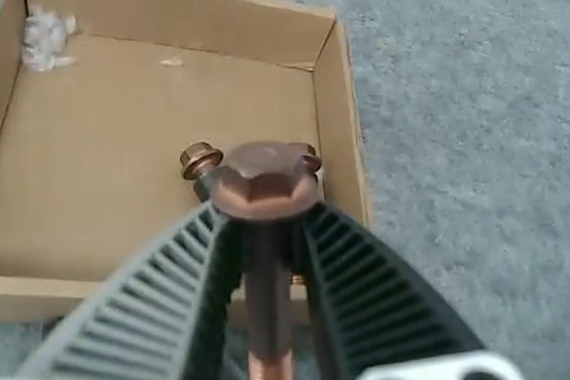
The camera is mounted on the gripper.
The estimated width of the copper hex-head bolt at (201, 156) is 0.017 metres.
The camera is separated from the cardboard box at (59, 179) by 0.243 metres.
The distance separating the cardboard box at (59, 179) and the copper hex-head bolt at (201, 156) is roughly 0.061 metres.
